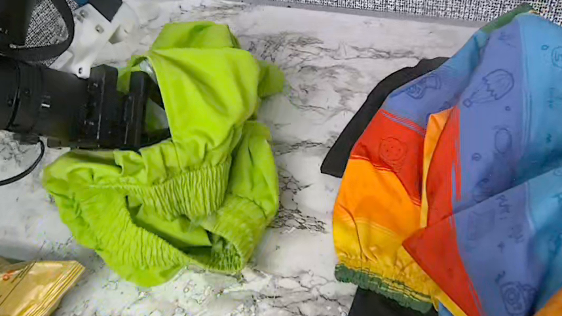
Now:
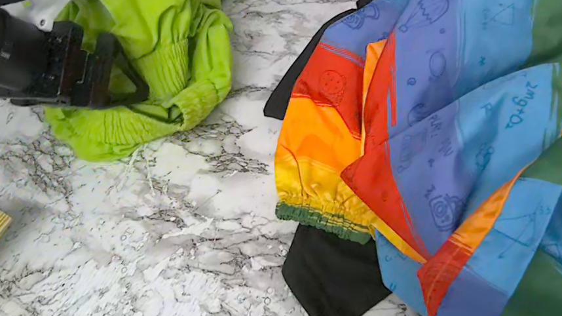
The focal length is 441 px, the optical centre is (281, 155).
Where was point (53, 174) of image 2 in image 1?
hidden
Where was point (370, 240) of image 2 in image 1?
[432, 310]
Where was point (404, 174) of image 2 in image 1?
[472, 254]
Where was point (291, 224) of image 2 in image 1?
[350, 286]
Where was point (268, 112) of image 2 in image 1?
[325, 169]
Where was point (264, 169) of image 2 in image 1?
[321, 227]
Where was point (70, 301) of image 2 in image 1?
out of view
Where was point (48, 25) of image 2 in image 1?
moved
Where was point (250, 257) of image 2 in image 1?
out of view
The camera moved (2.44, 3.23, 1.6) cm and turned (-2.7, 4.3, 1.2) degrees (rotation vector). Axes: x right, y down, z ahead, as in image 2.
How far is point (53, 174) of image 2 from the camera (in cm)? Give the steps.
Same point in image 1: hidden, so can't triangulate
Estimated depth: about 46.5 cm
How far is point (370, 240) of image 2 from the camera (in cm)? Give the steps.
Same point in image 1: (432, 310)
Lens distortion: small, but non-square pixels can throw off triangulation
Estimated depth: about 35.2 cm
